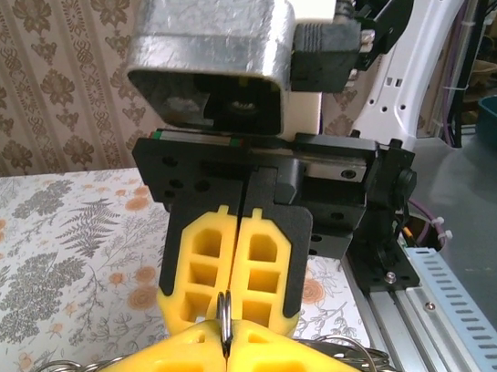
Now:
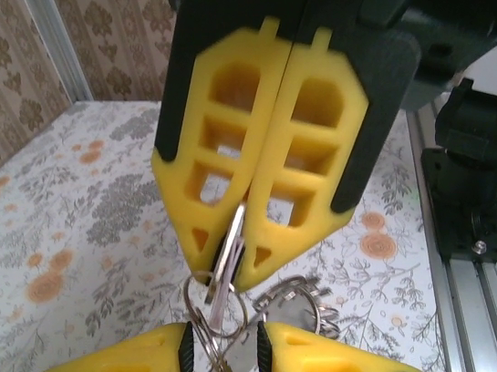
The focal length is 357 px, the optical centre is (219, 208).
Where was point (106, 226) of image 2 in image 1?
[19, 318]
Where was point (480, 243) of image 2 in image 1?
[390, 274]
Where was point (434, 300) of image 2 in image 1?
[366, 334]
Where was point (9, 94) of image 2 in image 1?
out of view
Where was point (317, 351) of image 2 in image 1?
on the gripper
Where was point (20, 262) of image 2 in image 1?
out of view
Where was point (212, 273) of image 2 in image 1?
moved
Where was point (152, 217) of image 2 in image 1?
[75, 298]
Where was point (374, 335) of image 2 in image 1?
out of view
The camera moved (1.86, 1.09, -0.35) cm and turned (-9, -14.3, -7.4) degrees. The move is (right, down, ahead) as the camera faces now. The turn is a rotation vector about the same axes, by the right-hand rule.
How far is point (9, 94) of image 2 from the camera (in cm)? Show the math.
In image 1: out of view, so can't triangulate
Depth by eye ≈ 71.0 cm
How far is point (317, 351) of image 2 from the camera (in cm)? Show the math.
In image 1: it moves with the camera, so can't triangulate
Depth by eye ≈ 7.2 cm
